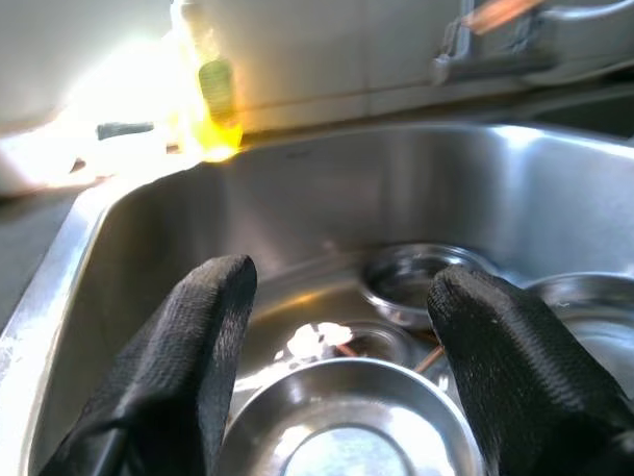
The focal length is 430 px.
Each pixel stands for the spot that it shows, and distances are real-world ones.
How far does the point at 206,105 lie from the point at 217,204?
10.7 cm

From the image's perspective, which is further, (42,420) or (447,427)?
(447,427)

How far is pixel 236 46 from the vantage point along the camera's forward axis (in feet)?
1.657

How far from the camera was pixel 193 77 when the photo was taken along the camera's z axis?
1.425ft

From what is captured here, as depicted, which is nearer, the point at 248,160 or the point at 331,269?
the point at 248,160

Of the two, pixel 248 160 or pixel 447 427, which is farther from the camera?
pixel 248 160

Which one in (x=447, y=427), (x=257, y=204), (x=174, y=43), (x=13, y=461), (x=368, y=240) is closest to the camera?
(x=13, y=461)

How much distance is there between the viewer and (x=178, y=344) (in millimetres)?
63

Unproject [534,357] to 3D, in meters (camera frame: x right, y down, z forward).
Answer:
(0.033, 0.018, 0.065)

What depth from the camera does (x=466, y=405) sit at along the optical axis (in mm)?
84

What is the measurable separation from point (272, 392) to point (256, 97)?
35.6 centimetres

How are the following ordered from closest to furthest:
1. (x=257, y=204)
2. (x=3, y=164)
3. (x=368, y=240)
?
(x=3, y=164)
(x=257, y=204)
(x=368, y=240)

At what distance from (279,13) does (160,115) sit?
188mm

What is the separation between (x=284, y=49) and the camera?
522mm

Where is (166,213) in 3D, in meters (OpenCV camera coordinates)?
(-0.151, -0.025, 0.423)

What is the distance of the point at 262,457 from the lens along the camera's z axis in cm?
33.0

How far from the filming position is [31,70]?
0.449 meters

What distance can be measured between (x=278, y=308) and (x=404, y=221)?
0.673 ft

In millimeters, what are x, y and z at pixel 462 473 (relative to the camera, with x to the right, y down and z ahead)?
(104, 168, 300)

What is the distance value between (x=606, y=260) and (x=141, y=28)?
54.6cm

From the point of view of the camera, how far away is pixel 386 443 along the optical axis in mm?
341

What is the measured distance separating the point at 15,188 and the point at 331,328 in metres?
0.359

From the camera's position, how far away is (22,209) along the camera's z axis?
0.364m
